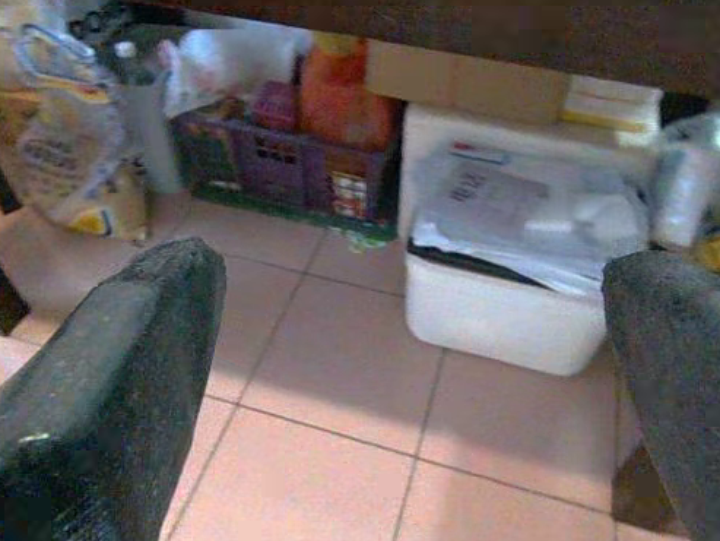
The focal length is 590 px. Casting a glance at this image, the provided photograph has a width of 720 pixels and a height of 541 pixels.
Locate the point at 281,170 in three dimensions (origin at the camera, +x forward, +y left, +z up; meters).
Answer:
(1.118, 0.147, 0.189)

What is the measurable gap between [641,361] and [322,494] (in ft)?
2.610

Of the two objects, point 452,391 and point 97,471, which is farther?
point 452,391

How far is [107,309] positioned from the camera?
0.073m

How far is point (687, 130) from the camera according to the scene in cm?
86.7

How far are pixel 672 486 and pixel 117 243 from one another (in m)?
1.177

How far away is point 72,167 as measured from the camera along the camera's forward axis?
3.470 feet

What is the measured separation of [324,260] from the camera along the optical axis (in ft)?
3.628

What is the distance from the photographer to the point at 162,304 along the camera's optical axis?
0.248 feet

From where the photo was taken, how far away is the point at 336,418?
35.35 inches

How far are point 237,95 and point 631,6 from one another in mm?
894

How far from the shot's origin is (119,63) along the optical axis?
40.11 inches

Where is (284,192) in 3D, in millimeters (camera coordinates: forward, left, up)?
(1162, 147, 154)

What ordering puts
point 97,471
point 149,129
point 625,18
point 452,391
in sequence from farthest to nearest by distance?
point 149,129 → point 452,391 → point 625,18 → point 97,471

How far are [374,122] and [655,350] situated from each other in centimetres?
96.6

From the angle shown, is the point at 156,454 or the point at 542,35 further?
the point at 542,35

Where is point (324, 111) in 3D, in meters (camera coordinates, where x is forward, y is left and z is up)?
(1.017, 0.060, 0.273)

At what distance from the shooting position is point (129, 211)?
3.681 ft

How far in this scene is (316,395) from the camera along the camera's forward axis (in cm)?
92.2

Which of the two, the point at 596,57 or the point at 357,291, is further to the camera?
the point at 357,291

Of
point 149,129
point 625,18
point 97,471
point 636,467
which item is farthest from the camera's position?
point 149,129

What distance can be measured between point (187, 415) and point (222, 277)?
28mm

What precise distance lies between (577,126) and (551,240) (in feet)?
0.776
